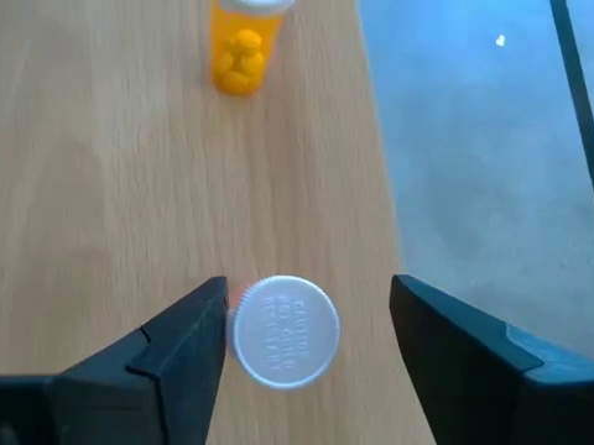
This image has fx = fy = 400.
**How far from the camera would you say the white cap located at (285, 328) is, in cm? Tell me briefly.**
Looking through the camera, the white cap located at (285, 328) is about 9.3 cm away.

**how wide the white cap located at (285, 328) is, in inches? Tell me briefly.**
Measured across, the white cap located at (285, 328) comes to 1.0 in.

